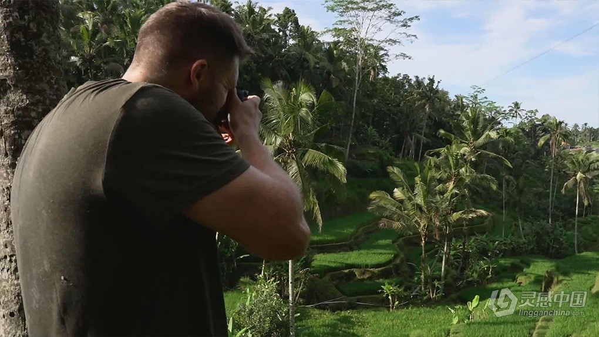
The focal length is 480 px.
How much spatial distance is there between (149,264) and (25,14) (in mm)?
1216

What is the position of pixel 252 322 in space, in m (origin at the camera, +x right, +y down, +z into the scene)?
(-1.14, 3.69, 11.60)

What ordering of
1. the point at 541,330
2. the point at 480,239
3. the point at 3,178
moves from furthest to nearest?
the point at 480,239 > the point at 541,330 > the point at 3,178

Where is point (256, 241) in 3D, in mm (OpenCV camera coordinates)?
(-72, 122, 804)

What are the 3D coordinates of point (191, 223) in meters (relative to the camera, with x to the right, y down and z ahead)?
(-0.18, 0.09, 0.81)

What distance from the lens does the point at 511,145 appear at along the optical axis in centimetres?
3002

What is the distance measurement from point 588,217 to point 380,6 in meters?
22.7

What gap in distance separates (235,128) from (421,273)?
62.8ft

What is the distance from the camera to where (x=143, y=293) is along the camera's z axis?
0.79m

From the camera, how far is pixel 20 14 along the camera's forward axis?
5.15ft

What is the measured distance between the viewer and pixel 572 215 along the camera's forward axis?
36.1m

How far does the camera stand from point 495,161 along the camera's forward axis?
30.2 meters

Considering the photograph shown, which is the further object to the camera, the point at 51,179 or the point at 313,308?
the point at 313,308

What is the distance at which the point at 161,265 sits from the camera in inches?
31.5

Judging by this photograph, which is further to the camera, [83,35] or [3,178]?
[83,35]

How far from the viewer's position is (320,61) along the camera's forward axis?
2777 centimetres

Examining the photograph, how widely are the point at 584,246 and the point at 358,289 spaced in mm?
19141

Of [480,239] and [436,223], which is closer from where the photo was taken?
[436,223]

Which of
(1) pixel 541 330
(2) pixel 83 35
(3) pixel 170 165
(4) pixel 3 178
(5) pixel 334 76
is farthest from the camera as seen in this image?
(5) pixel 334 76

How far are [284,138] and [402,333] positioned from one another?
6695 mm

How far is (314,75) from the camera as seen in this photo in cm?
2764

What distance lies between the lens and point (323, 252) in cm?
2098

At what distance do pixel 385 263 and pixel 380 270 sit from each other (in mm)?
880
